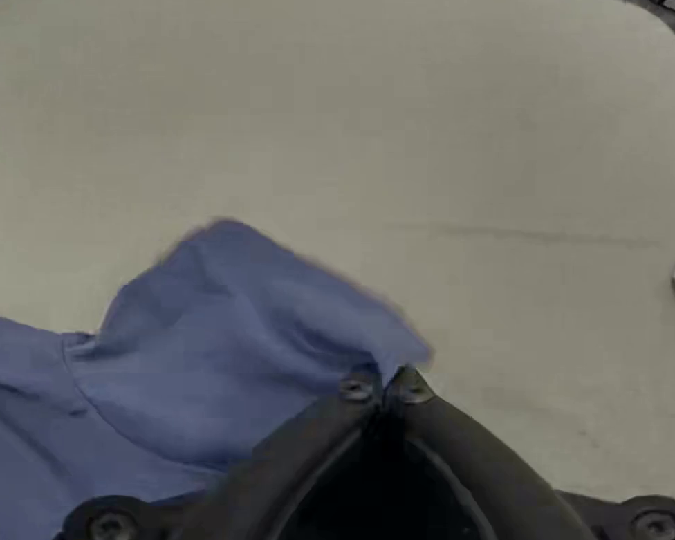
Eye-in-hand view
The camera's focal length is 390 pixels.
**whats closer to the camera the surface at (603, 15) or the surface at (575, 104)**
the surface at (575, 104)

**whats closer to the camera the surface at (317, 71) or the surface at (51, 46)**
the surface at (317, 71)

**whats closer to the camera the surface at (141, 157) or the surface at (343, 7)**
the surface at (141, 157)

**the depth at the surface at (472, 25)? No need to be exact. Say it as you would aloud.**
forty-two centimetres

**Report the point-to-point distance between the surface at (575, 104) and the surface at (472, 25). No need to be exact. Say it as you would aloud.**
nineteen centimetres

